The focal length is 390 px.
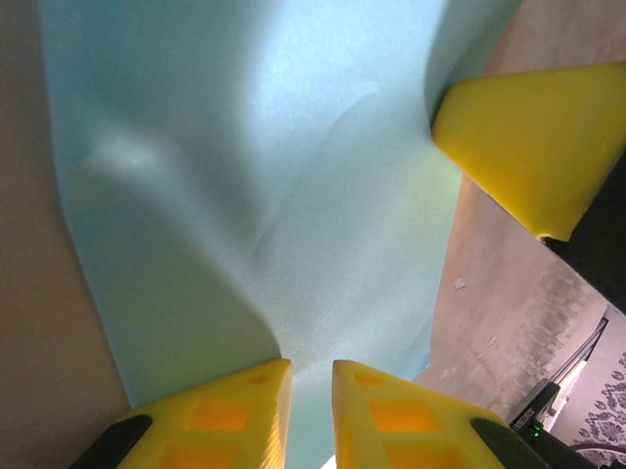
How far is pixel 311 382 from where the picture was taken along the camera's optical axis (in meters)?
0.103

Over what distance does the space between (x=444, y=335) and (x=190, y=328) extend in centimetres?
11.6

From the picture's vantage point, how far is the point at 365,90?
0.074 meters

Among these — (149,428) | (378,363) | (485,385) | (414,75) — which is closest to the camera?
(149,428)

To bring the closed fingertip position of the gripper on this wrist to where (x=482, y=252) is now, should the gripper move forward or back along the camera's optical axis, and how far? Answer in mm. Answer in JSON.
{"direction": "forward", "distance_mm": 51}

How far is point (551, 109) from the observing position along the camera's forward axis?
2.75 inches

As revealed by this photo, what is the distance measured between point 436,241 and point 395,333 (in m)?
0.032

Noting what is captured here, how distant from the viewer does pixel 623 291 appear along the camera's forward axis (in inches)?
2.67

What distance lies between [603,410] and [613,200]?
71.1 centimetres

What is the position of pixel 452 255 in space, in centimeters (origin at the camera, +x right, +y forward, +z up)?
(4.9, 12.8, -0.6)

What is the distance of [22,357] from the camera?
5.2 cm

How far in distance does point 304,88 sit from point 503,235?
0.120 metres

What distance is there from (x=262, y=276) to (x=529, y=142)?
0.188 feet

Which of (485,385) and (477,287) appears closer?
(477,287)

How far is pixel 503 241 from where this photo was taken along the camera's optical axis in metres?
0.155

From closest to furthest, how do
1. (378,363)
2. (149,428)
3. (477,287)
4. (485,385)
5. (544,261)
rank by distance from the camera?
(149,428)
(378,363)
(477,287)
(544,261)
(485,385)

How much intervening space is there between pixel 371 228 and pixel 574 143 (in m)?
0.043

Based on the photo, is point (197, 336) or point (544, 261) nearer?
point (197, 336)

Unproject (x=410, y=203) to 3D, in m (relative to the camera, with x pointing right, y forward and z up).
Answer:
(0.027, 0.099, 0.009)

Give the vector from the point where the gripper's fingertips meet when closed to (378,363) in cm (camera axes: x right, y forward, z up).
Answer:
(2.2, 3.1, -0.7)

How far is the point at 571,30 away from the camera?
12.1 cm

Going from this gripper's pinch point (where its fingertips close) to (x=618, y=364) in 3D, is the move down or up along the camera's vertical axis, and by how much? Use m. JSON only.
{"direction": "down", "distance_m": 0.155}

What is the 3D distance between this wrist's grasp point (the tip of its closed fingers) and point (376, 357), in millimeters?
35

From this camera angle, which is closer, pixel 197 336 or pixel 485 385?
pixel 197 336

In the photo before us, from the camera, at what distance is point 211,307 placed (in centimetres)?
7.0

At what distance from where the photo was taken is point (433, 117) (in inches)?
3.61

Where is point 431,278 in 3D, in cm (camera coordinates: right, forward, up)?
(4.1, 12.5, -1.3)
